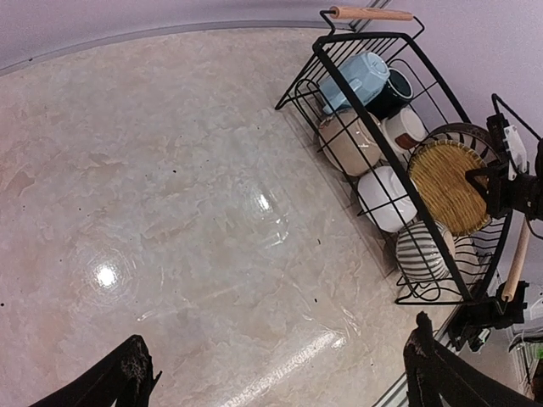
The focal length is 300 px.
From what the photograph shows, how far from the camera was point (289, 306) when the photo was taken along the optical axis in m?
0.383

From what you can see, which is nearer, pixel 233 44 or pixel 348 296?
pixel 348 296

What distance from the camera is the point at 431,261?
1.247 ft

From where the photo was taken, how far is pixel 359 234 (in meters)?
0.472

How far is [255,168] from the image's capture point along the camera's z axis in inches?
16.82

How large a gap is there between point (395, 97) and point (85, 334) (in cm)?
57.6

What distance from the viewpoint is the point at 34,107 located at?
0.308 m

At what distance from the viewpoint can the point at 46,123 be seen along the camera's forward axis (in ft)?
1.022

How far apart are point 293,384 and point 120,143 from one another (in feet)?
1.281

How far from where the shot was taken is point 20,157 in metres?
0.286

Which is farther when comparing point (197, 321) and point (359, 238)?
point (359, 238)

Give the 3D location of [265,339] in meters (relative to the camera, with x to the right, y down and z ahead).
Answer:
(-0.009, 0.172, 0.354)

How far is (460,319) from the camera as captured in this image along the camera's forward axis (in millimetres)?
517

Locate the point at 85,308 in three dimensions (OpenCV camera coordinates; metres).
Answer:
(-0.209, 0.117, 0.277)

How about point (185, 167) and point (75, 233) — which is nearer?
point (75, 233)

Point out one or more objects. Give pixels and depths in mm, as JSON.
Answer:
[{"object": "light blue mug", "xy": [355, 69], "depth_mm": 428}]

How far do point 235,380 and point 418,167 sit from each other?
43.8cm

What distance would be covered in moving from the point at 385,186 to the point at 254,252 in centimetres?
21.3
